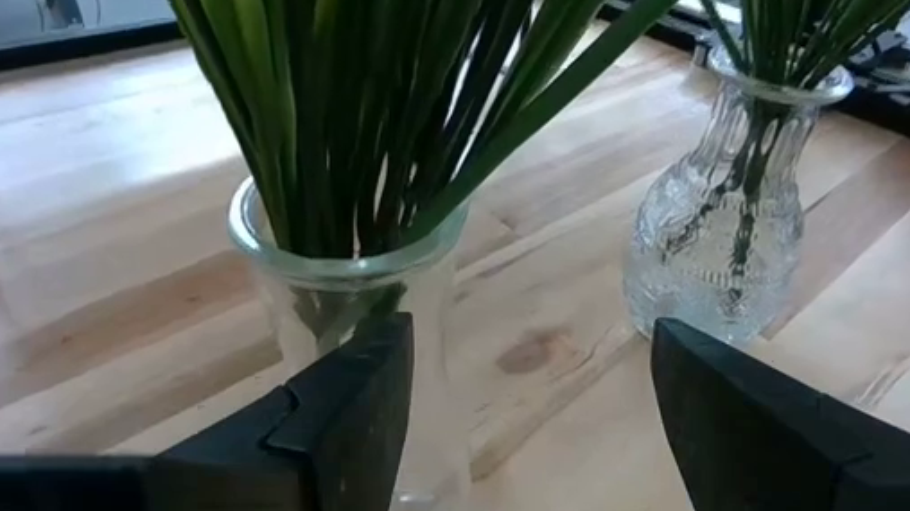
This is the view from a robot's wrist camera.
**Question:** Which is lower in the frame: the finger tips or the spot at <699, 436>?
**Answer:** The spot at <699, 436> is lower in the frame.

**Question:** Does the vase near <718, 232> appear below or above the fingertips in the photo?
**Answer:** In the photo, the vase near <718, 232> is above the fingertips.

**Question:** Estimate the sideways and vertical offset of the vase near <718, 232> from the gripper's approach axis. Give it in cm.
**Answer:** Move the gripper 8.6 cm to the right and 2.2 cm down.

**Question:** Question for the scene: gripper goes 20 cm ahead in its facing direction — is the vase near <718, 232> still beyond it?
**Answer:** No

